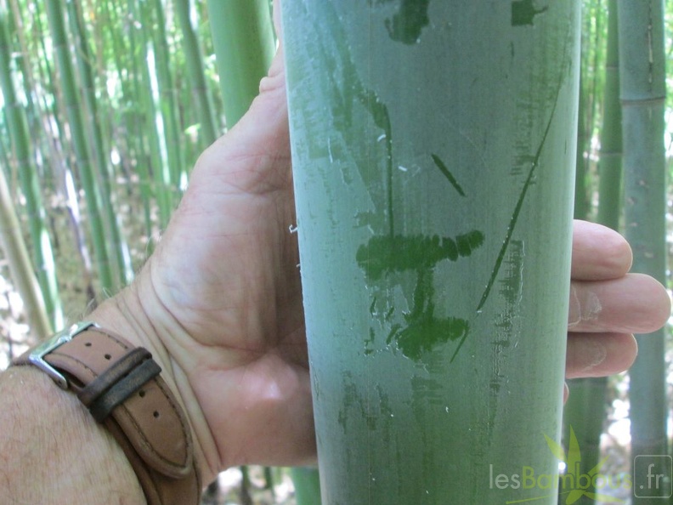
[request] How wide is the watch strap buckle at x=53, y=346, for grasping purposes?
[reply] The width of the watch strap buckle at x=53, y=346 is 22 millimeters.
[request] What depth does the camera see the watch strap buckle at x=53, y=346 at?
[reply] The watch strap buckle at x=53, y=346 is at a depth of 340 millimeters.
